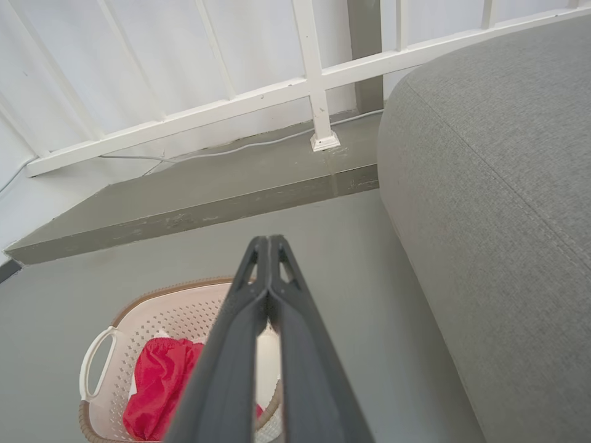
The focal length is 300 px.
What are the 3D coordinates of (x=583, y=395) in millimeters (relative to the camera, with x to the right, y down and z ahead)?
(170, 103, 190)

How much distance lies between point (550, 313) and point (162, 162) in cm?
106.3

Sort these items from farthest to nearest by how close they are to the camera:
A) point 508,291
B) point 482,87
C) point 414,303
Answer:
point 414,303 > point 482,87 > point 508,291

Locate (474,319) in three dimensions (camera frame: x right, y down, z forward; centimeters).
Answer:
(16.0, 8.8, 29.0)

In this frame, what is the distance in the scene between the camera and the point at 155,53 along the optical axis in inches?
33.75

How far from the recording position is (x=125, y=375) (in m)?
0.43

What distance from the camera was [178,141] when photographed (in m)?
1.04

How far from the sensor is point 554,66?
0.31 metres

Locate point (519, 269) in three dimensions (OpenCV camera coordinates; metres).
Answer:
(0.160, 0.035, 0.235)

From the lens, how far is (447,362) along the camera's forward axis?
45.8 centimetres

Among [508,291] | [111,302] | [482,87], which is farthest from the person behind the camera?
[111,302]

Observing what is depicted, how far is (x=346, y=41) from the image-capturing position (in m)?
0.91

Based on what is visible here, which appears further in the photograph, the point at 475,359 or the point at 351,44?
the point at 351,44

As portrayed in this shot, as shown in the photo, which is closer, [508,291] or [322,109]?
[508,291]

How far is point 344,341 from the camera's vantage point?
510mm

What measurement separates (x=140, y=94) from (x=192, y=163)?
0.942 ft

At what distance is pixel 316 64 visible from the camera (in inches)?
27.62

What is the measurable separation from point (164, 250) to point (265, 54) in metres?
0.65

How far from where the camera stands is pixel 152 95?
71.7 centimetres

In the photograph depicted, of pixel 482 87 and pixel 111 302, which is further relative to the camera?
pixel 111 302

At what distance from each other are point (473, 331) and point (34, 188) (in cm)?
110.9

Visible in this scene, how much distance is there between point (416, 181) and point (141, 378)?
470 millimetres

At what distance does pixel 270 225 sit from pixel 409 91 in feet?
1.44
